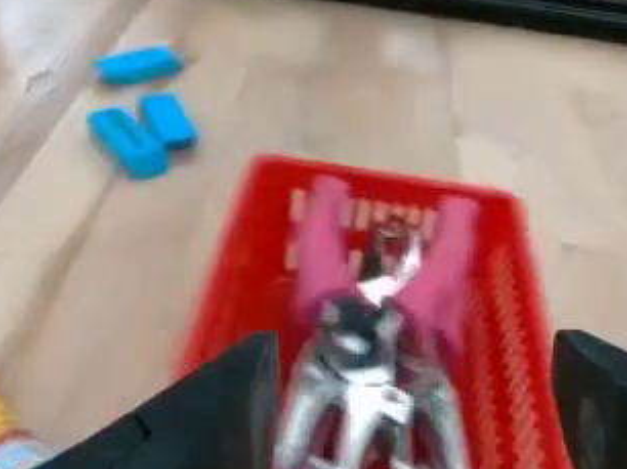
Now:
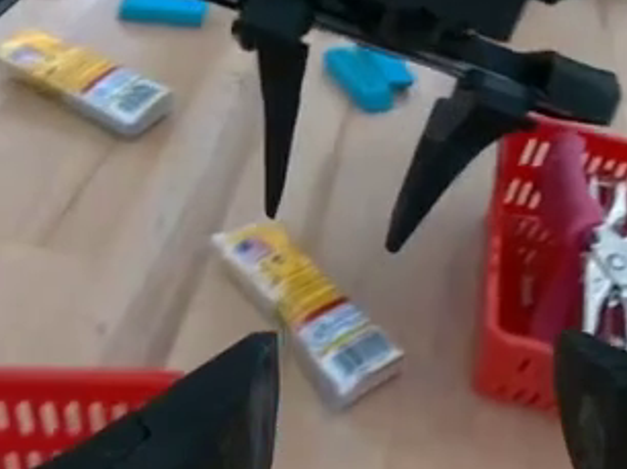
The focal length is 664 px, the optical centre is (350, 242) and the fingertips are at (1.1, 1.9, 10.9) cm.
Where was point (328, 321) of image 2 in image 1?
out of view
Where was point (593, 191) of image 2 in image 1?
[377, 243]
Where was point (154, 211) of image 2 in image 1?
out of view
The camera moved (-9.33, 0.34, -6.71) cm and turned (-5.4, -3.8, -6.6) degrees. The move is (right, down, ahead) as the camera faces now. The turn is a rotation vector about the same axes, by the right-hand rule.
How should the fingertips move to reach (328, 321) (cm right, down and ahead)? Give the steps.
Match in image 1: out of view, so can't triangulate
Depth: about 27.2 cm
Right of the camera = (x - centre x) * depth / focal length = (328 - 350) * 27.2 / 664 = -0.9 cm
Down from the camera = (y - centre y) * depth / focal length = (321 - 242) * 27.2 / 664 = 3.2 cm
From the fingertips = (right, down, depth) - fingertips = (-0.9, 3.2, 27.2) - (1.1, 1.9, 10.9) = (-2.0, 1.3, 16.3) cm
Between the fingers? no
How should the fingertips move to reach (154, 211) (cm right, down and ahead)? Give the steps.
Match in image 1: out of view, so can't triangulate
Depth: about 32.3 cm
Right of the camera = (x - centre x) * depth / focal length = (154 - 350) * 32.3 / 664 = -9.5 cm
Down from the camera = (y - centre y) * depth / focal length = (211 - 242) * 32.3 / 664 = -1.5 cm
From the fingertips = (right, down, depth) - fingertips = (-9.5, -1.5, 32.3) - (1.1, 1.9, 10.9) = (-10.6, -3.4, 21.4) cm
Between the fingers? no
